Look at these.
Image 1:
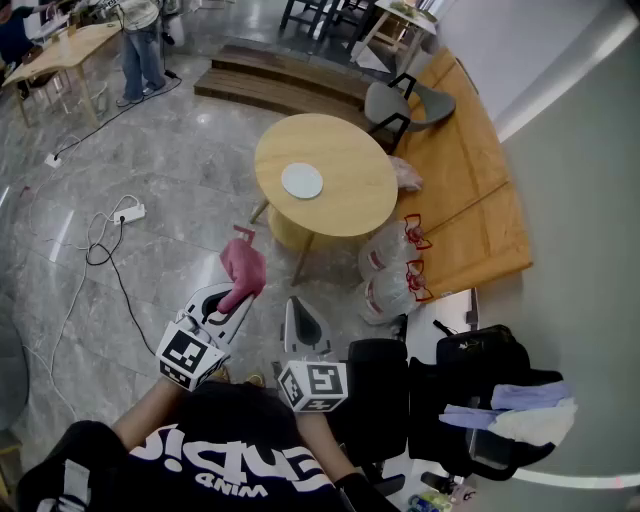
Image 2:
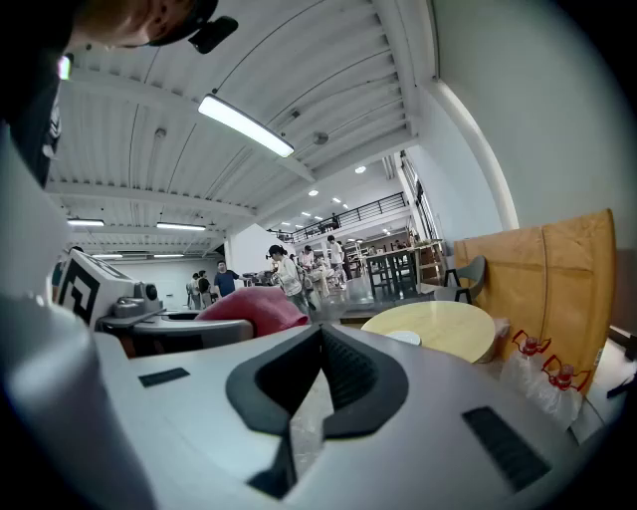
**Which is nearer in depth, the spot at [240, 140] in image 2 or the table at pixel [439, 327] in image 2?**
table at pixel [439, 327] in image 2

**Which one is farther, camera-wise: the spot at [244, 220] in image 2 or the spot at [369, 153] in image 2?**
spot at [244, 220] in image 2

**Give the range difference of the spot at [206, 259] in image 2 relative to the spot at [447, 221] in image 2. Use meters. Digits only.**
3.15

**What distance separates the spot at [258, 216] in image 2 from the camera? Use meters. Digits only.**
3.74

